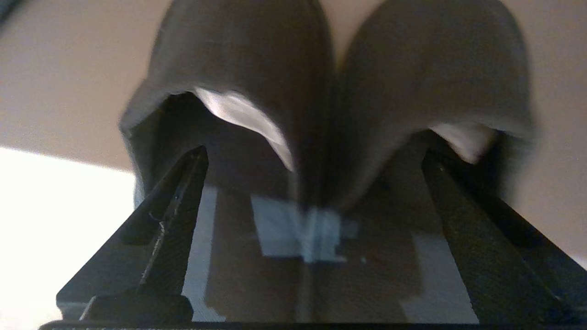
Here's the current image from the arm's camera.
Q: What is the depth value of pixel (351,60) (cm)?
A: Approximately 10.9 cm.
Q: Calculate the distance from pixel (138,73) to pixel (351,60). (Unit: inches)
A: I'd say 4.9 in.
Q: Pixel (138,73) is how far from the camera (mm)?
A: It's 167 mm away.
